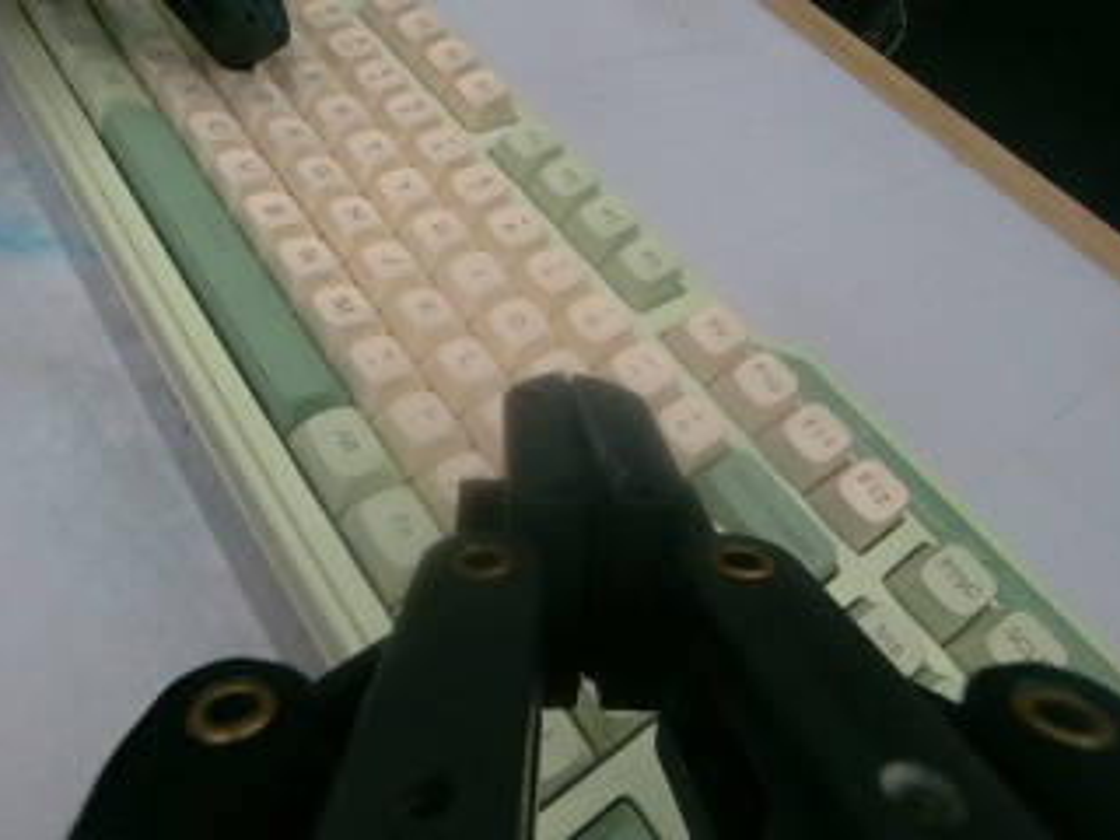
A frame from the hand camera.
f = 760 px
Prompt: If the gripper fingers can only open to 7 mm, is the long green spacebar narrow enough to fit between them?
a: No
b: Yes
Response: a

Prompt: Toward the keyboard seen at <376, 253>, how far does the long green spacebar seen at <274, 351> need to go in each camera direction: left/right, up/down, forward/back?
a: 20 mm right / 28 mm down / 23 mm forward
b: 20 mm right / 28 mm up / 23 mm forward
Response: b

